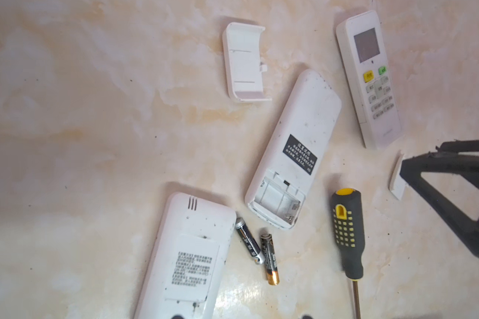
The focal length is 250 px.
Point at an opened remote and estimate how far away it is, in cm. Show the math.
Location: (294, 146)
Edges: (265, 220), (325, 80)
Size in the image = sqrt((325 - 265)**2 + (220 - 80)**2) = 152 px
Actual size ~ 13.2 cm
Distance = focal length * actual size / size in the image = 250 * 13.2 / 152 = 21.7 cm
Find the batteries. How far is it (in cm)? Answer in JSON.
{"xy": [269, 258], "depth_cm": 21.9}
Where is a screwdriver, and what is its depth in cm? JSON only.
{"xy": [346, 232], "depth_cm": 24.7}
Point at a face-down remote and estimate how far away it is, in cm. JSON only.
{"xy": [190, 258], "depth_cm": 17.7}
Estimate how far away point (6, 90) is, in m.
0.14
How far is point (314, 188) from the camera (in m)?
0.25
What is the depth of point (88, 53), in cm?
15.6
